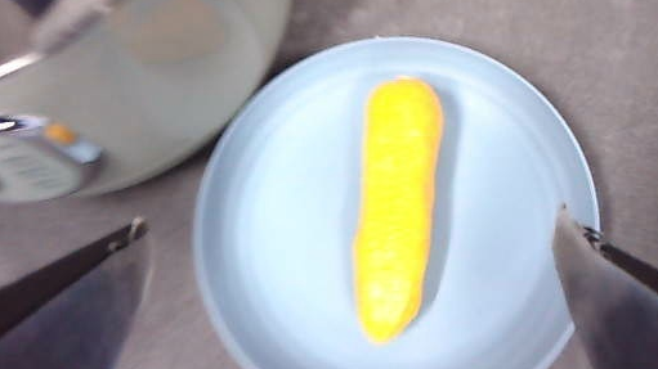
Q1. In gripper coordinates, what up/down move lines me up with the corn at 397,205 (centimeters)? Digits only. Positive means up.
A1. -6.3

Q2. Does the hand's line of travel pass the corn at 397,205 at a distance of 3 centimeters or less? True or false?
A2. False.

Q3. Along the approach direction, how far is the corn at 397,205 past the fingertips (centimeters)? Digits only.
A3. 12.6

